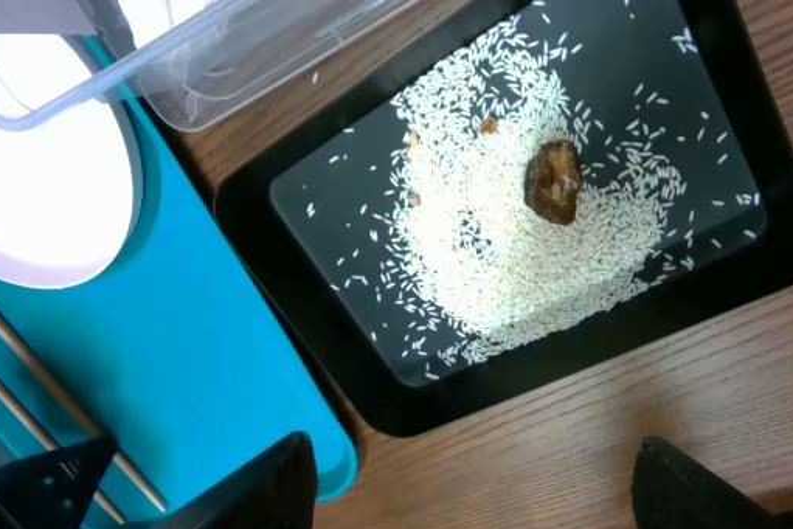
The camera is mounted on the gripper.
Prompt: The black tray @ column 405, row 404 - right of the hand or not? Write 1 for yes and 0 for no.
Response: 0

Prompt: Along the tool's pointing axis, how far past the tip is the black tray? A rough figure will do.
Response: about 8 inches

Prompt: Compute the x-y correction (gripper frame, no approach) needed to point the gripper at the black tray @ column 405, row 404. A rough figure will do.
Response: 2 inches left and 6 inches down

